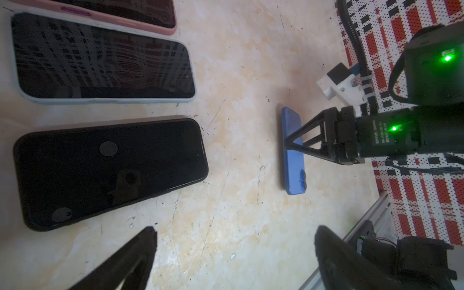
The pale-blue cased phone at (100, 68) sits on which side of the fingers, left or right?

Left

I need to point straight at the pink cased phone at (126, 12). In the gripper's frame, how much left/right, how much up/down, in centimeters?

Left: 11.7 cm; up: 12.8 cm

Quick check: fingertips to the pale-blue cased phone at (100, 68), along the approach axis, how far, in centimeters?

~11.3 cm

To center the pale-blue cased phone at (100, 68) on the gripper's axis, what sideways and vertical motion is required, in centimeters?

Left: 12.9 cm; up: 7.8 cm

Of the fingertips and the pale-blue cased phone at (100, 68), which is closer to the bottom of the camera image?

The fingertips

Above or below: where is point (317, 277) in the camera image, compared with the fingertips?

Below

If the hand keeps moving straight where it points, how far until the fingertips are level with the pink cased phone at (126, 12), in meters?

~0.160 m

